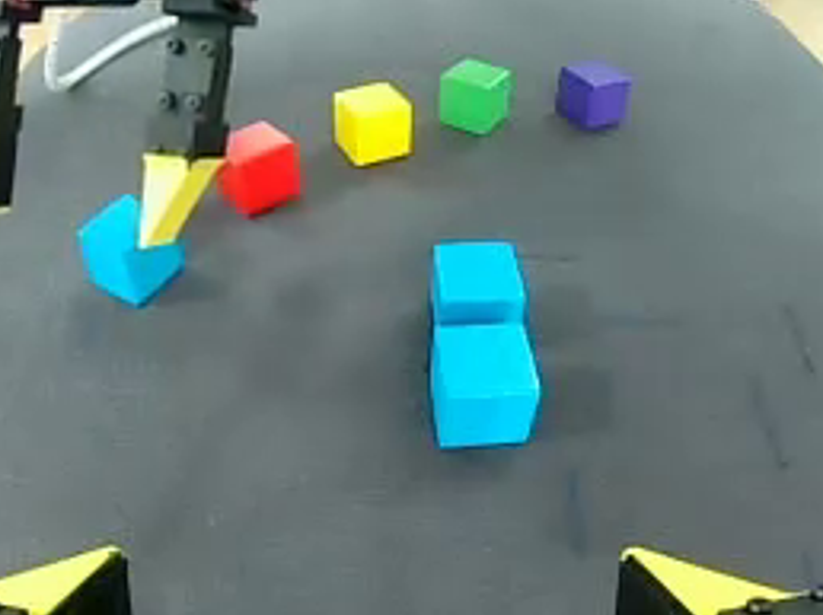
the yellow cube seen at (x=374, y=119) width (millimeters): 41
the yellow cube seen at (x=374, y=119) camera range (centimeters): 33
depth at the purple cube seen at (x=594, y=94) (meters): 0.36
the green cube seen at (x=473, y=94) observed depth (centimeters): 35
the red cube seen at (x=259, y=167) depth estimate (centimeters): 30
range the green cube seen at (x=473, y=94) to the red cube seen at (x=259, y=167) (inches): 5
